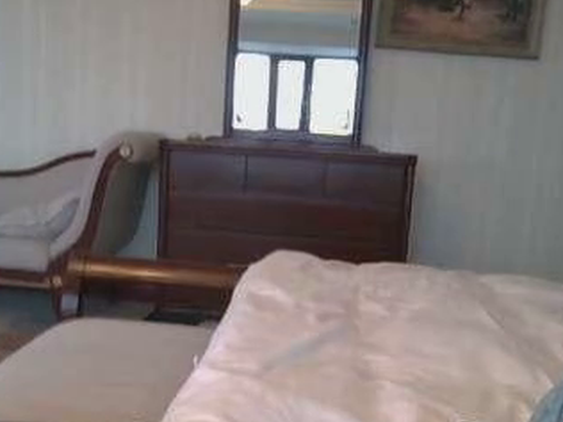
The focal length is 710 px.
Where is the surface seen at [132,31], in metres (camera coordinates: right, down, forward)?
(-0.770, -0.922, 3.703)

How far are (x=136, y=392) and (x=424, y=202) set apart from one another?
2.707m

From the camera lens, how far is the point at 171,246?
3.290 meters

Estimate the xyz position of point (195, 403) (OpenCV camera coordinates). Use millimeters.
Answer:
(-92, 204, 729)

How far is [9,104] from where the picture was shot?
3760 millimetres

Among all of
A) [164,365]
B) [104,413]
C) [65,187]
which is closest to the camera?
[104,413]

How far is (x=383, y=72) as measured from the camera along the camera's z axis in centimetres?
368.1

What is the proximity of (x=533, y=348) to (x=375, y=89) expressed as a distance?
2.744 metres

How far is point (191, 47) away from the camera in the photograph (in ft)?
12.139

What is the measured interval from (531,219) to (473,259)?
0.362 metres

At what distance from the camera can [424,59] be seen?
366.9 cm

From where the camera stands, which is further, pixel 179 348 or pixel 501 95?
pixel 501 95

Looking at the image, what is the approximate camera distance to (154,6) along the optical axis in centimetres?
368.7

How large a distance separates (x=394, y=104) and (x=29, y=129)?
75.91 inches

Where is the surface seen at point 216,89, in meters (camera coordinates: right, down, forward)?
(-0.341, -0.622, 3.716)

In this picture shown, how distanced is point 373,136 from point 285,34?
0.679 metres

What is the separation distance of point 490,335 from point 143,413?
0.581 meters

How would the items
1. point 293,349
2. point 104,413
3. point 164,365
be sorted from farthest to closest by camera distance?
point 164,365, point 104,413, point 293,349

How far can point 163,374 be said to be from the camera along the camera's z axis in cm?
135.3

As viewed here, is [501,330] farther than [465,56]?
No

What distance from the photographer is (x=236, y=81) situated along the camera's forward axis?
3.668m

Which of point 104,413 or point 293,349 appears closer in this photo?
point 293,349

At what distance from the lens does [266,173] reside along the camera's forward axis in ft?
10.667
